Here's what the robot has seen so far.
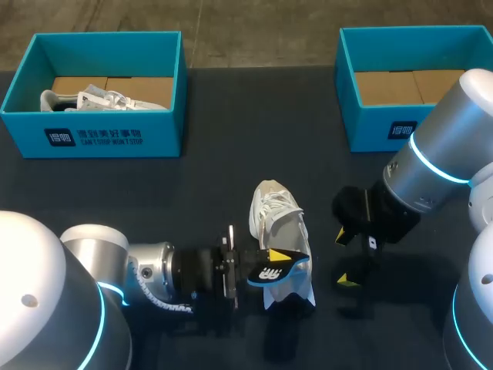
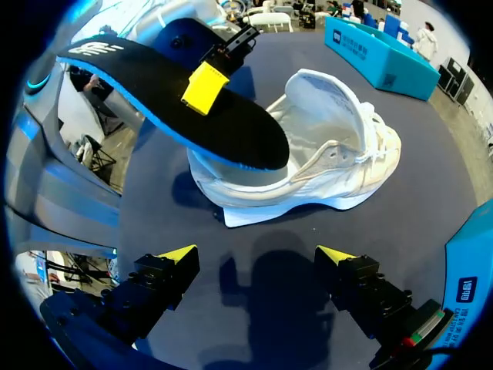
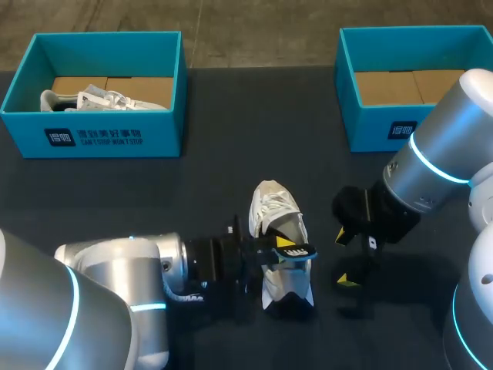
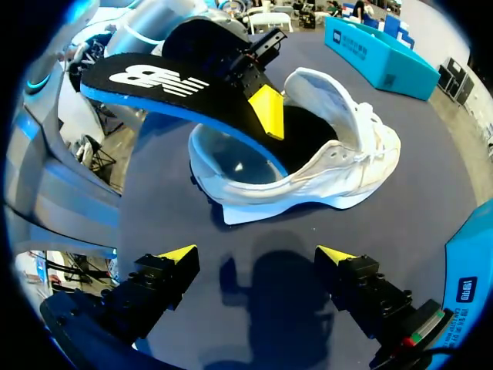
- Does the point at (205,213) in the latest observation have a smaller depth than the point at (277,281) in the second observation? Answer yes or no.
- No
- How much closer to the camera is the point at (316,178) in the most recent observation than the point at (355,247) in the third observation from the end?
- 51 millimetres
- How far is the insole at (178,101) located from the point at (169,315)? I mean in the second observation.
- Roughly 278 millimetres
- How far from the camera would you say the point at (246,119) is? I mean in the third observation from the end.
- Roughly 123 millimetres
